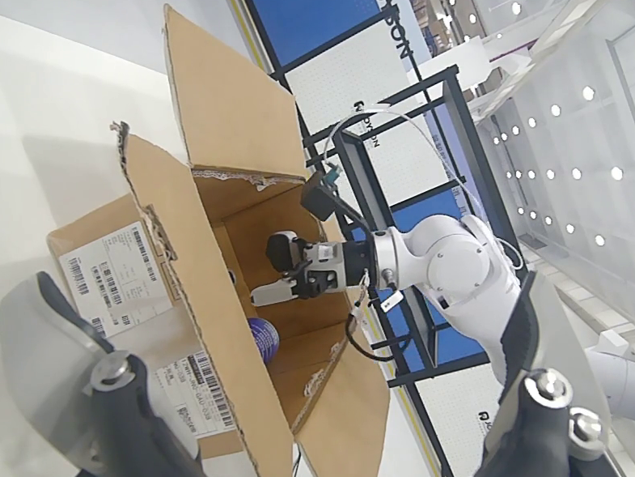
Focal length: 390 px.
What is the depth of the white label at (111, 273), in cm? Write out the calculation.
Physical size ≈ 7.6 cm
Endpoints: (97, 240), (135, 324)
Size in the image = √((135 − 97)² + (324 − 240)²) = 92 px
Distance from the camera = focal length × physical size / size in the image = 390 × 7.6 / 92 = 32.2 cm
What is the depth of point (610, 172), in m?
5.170
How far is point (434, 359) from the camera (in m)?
1.226
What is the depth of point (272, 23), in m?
3.175
